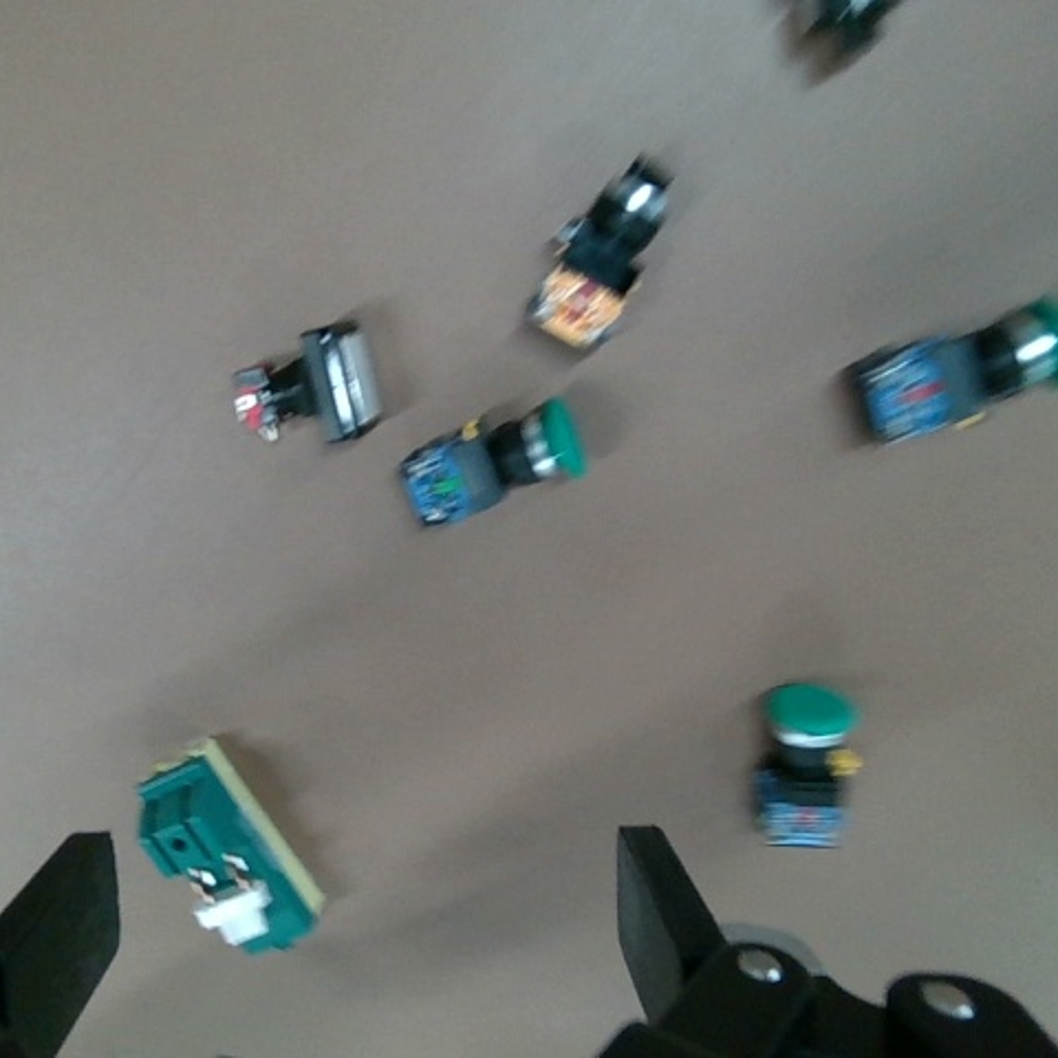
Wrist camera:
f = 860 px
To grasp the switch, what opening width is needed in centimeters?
~5.2 centimeters
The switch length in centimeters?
~12.3 centimeters
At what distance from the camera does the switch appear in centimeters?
~44.5 centimeters
